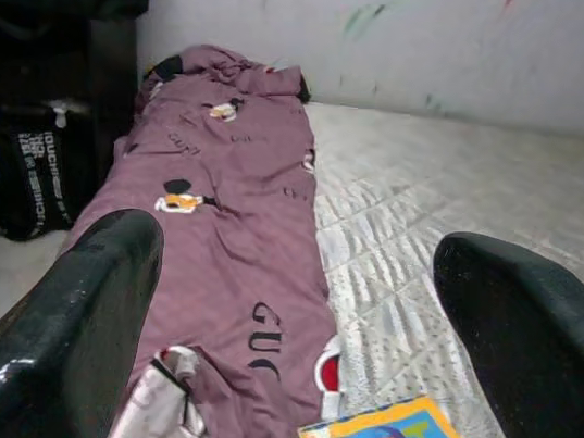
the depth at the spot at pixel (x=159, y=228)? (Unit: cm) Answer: 10.4 cm
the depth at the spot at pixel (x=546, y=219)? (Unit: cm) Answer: 102.7 cm
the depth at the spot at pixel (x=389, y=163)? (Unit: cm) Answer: 116.1 cm
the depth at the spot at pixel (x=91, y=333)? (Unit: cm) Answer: 6.3 cm
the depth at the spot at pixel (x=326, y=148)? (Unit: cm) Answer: 118.2 cm
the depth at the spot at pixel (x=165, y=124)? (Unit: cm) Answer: 108.0 cm
